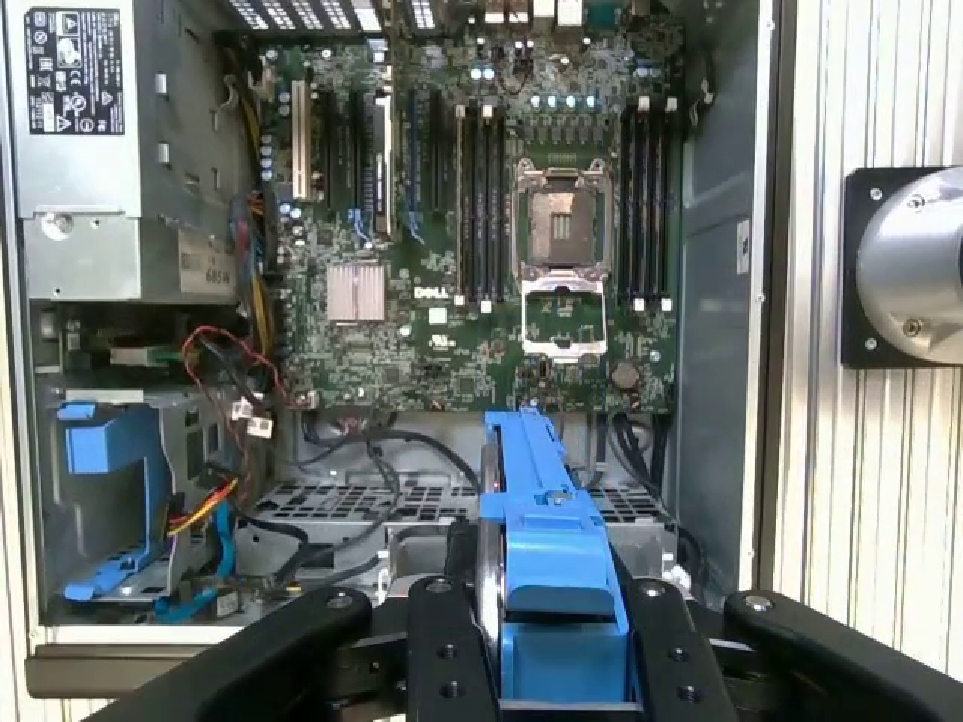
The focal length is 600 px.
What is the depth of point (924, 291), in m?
0.424
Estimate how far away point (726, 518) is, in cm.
35.6
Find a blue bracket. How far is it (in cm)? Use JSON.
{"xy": [118, 442], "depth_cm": 34.6}
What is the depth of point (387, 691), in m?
0.103
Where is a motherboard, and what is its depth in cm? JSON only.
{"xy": [470, 181], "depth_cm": 45.4}
